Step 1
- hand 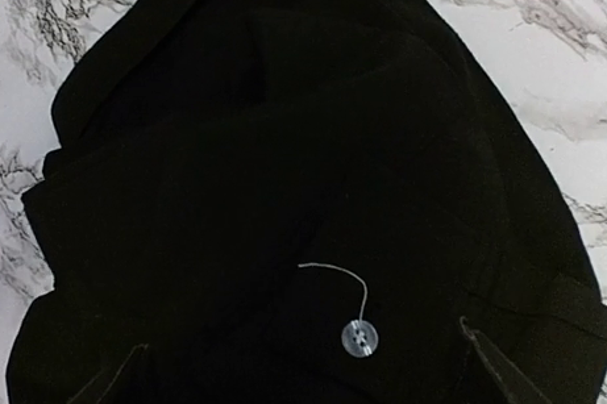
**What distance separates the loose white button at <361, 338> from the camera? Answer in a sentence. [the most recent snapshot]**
The loose white button at <361, 338> sits 12.5 centimeters from the camera.

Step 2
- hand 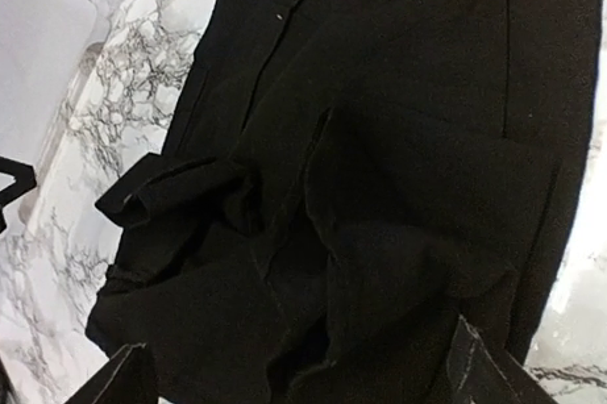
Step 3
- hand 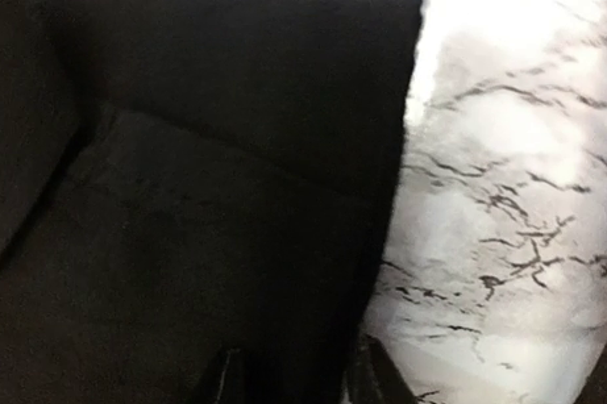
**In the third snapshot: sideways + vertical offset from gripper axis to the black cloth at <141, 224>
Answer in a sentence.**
You point straight at the black cloth at <141, 224> after moving 3.6 centimeters to the left and 2.5 centimeters up.

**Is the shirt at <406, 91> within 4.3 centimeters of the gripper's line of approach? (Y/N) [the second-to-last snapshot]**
N

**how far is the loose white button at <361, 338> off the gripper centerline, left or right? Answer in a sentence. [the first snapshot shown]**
To be in line with the loose white button at <361, 338>, the fingertips should slide 2.1 centimeters to the right.

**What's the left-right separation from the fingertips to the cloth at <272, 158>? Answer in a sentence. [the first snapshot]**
The side offset from the fingertips to the cloth at <272, 158> works out to 0.6 centimeters to the left.

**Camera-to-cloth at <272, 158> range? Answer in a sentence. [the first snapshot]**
The cloth at <272, 158> lies at roughly 15.2 centimeters from the camera.

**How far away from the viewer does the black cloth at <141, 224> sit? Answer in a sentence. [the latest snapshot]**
The black cloth at <141, 224> has a depth from the camera of 10.3 centimeters.

